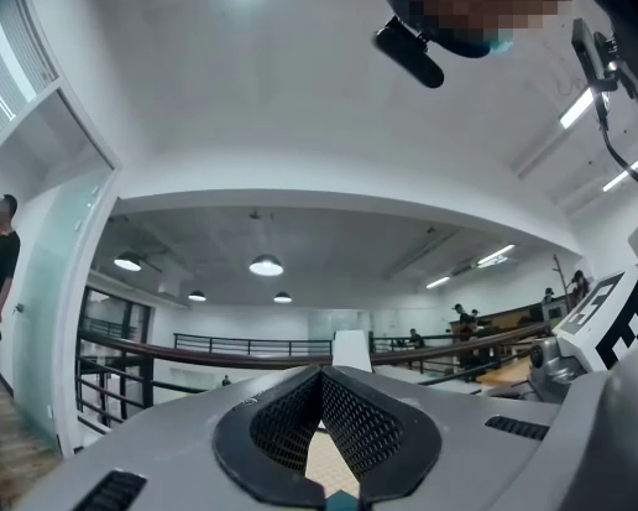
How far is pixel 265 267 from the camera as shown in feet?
9.044

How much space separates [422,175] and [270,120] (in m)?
1.649

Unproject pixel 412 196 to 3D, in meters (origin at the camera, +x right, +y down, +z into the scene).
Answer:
(0.789, -0.516, 1.478)

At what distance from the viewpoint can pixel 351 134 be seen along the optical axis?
178.9cm

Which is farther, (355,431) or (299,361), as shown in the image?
(299,361)

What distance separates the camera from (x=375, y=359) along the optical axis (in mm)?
977

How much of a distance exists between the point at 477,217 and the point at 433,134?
1.346 m

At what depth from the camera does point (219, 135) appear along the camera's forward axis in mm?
1612

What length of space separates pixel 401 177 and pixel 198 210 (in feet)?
10.564

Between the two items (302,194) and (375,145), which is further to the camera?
(375,145)

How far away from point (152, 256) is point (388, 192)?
4.829 metres

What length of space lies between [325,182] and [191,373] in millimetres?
6498

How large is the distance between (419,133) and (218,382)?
736.6 centimetres

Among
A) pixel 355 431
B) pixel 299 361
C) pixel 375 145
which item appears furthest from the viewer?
pixel 375 145

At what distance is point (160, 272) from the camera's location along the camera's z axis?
349.0 centimetres

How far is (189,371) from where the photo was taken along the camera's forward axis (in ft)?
14.476

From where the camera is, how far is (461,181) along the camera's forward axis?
1.746m

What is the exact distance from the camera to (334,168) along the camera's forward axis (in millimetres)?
1502

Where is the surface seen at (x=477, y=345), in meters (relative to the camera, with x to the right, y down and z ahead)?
(1.220, 0.658, 1.068)

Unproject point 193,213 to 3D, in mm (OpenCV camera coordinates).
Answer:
(-2283, -811, 3028)

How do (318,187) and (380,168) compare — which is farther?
(380,168)

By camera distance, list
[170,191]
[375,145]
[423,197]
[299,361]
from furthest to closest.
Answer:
[375,145] → [423,197] → [170,191] → [299,361]

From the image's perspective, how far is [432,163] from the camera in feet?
5.819
